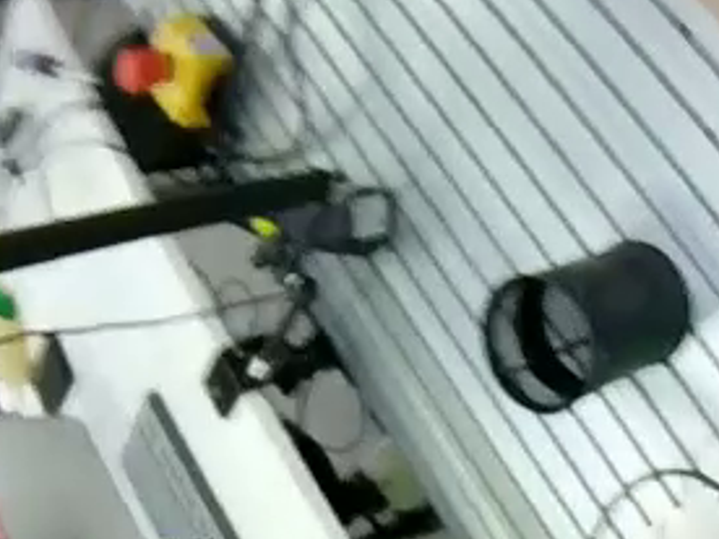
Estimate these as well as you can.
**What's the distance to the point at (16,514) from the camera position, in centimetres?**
93.3 centimetres

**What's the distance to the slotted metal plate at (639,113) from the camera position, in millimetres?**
544 millimetres

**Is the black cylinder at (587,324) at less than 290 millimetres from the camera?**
No

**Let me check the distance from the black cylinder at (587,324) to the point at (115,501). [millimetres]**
707 millimetres

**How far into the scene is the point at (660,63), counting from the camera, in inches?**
20.7 inches

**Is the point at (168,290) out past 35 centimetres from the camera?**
Yes

